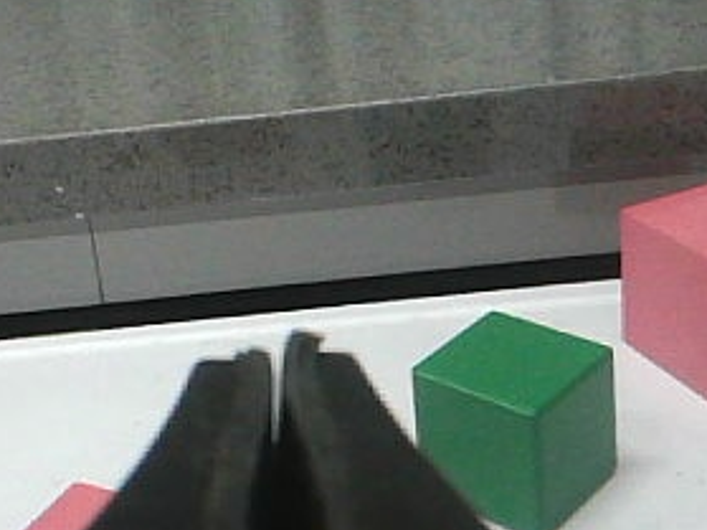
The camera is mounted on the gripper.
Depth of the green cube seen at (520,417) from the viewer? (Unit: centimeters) 40 centimeters
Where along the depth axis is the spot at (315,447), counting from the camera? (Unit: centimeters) 10 centimeters
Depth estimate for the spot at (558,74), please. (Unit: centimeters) 53 centimeters
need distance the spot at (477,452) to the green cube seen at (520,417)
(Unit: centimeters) 3 centimeters
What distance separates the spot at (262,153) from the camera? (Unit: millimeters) 533 millimeters
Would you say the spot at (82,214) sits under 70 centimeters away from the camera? yes
